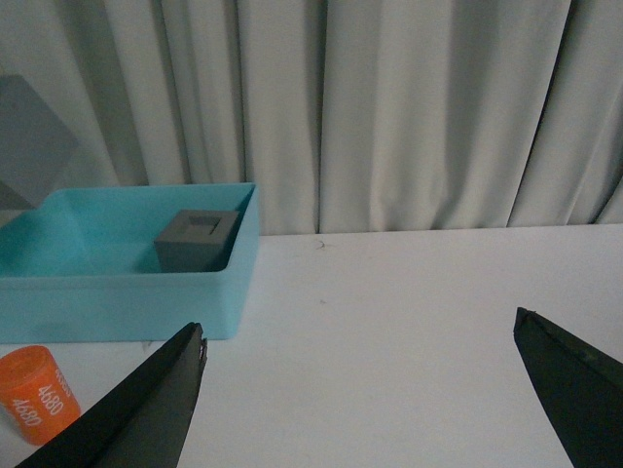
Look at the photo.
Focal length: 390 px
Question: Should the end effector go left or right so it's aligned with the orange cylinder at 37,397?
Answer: left

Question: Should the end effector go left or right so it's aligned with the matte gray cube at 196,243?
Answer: left

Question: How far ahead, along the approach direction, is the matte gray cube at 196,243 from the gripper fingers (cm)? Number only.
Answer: 33.7

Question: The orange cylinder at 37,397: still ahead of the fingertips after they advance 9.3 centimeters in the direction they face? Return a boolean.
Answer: True

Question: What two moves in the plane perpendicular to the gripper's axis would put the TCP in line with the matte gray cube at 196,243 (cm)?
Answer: left by 15.3 / down by 17.6

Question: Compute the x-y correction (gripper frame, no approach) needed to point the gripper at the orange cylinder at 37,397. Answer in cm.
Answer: left by 23.9 / down by 20.6

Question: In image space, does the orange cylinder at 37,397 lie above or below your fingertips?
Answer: Below

